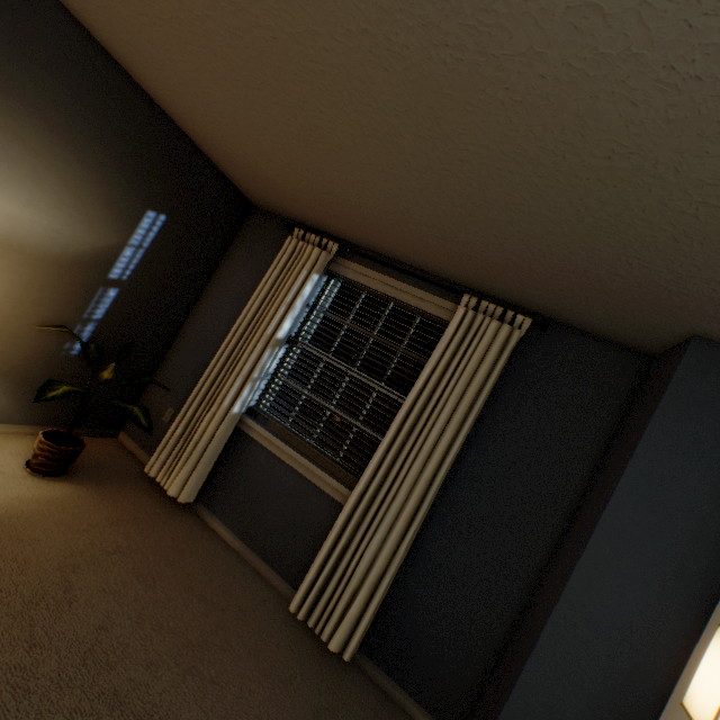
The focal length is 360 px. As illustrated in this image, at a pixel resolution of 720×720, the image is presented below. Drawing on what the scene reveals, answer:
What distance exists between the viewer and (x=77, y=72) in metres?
2.03

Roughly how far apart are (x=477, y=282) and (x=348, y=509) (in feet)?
5.56

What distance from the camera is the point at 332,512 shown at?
2.51 metres

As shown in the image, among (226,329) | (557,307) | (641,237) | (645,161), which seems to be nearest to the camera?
(645,161)

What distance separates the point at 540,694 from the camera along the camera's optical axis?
1.57 meters

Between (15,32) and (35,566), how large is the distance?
8.63ft

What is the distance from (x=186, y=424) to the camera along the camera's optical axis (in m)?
2.82

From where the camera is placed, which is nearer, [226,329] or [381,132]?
[381,132]

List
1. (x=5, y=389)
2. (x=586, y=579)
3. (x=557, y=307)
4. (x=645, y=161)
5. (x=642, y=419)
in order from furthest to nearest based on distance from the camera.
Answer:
(x=5, y=389), (x=557, y=307), (x=642, y=419), (x=586, y=579), (x=645, y=161)

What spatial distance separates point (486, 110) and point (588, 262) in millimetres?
842

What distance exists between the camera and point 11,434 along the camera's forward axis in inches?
101

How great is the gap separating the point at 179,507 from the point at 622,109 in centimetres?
332

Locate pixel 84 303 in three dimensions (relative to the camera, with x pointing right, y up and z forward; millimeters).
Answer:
(-1976, 408, 2586)

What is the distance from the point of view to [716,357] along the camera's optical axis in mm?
1643

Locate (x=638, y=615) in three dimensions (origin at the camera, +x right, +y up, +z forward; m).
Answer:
(1.18, -1.08, 1.52)

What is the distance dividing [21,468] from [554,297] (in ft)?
11.3

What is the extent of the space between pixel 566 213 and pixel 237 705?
2.53 meters

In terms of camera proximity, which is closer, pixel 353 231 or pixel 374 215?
pixel 374 215

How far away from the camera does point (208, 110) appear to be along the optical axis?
2133 millimetres

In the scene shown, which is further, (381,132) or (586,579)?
(586,579)

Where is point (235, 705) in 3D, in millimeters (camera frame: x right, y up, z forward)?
(-559, -1557, 1620)

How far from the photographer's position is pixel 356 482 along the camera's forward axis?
8.41ft

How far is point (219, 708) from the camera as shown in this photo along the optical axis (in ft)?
5.17
